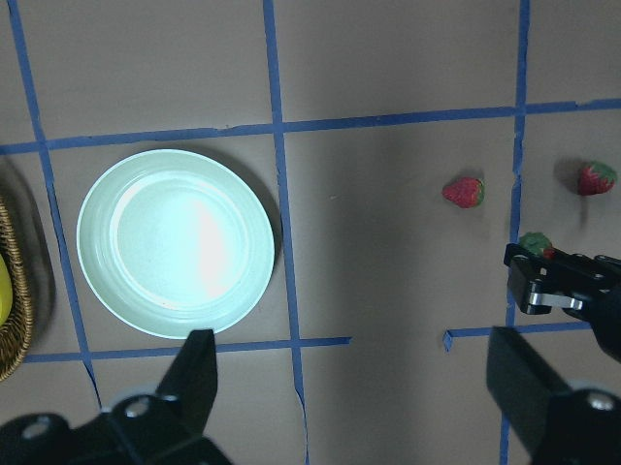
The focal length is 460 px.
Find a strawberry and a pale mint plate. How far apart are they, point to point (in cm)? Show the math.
Strawberry: pixel (467, 193), depth ~ 43.6 cm
Pale mint plate: pixel (176, 237), depth ~ 46.9 cm
Gap across the image ~ 29.3 cm
Depth gap = 46.9 - 43.6 = 3.3 cm
Straight-line distance = sqrt(gap across the image**2 + depth gap**2) = sqrt(29.3**2 + 3.3**2) = 29.5 cm
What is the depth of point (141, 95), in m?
0.437
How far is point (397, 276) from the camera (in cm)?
48.7
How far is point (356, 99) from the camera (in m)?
0.438
